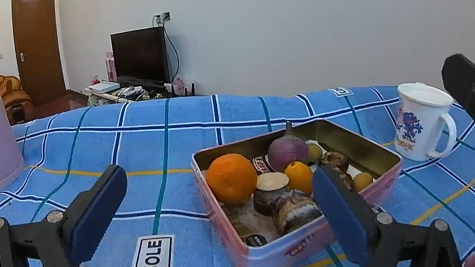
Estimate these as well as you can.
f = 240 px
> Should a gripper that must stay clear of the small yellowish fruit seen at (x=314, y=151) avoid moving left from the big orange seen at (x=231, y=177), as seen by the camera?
No.
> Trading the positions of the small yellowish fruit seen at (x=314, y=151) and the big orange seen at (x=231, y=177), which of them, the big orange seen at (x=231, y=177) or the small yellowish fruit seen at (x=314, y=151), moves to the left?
The small yellowish fruit.
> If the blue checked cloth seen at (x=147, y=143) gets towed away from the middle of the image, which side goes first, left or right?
Left.
